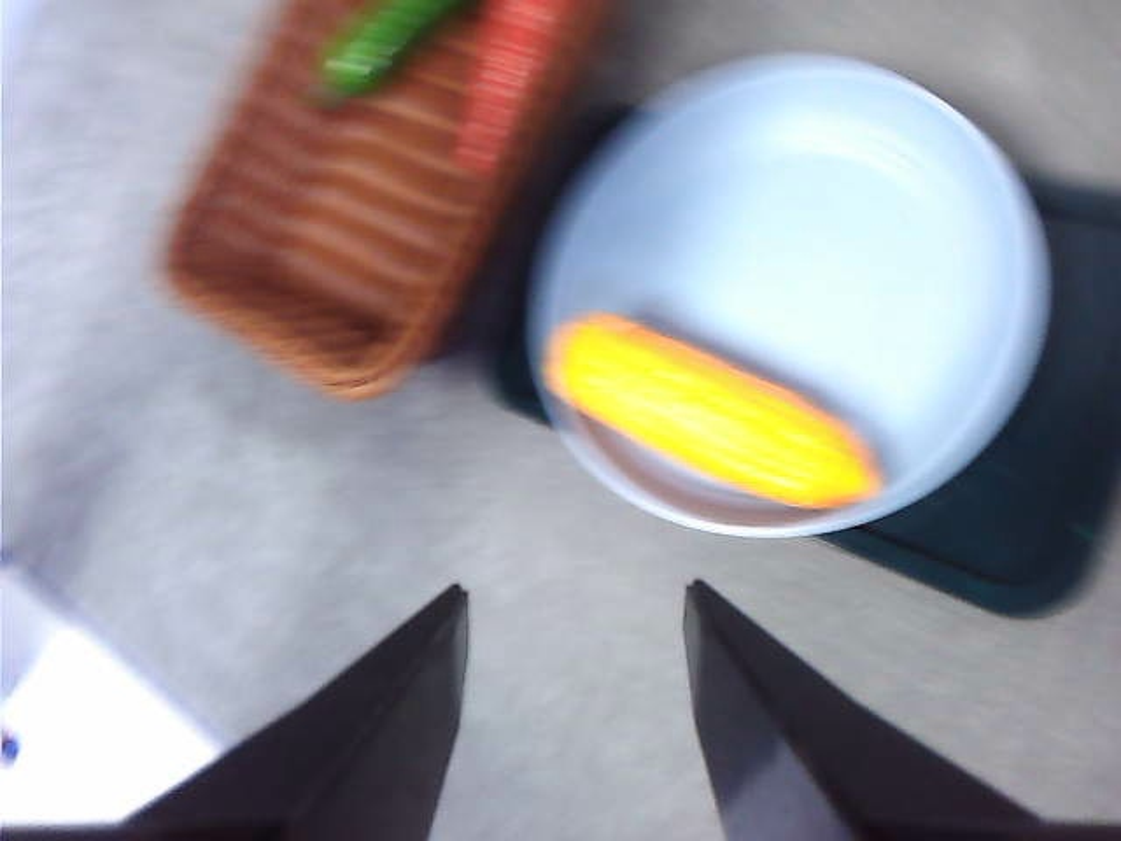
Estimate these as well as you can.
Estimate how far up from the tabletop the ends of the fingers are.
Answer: The drop is 21.6 cm.
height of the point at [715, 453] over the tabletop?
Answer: It's 4.0 cm up.
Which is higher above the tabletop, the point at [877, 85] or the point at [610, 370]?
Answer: The point at [610, 370] is higher.
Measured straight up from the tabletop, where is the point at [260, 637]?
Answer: It's 0.0 cm up.
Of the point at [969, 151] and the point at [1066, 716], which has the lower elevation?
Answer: It's the point at [1066, 716].
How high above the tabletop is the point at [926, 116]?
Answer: Its height is 2.5 cm.
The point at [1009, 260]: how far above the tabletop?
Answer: Its height is 2.8 cm.
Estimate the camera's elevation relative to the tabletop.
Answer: It's 33.3 cm up.
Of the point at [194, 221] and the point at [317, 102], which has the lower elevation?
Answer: The point at [317, 102] is lower.
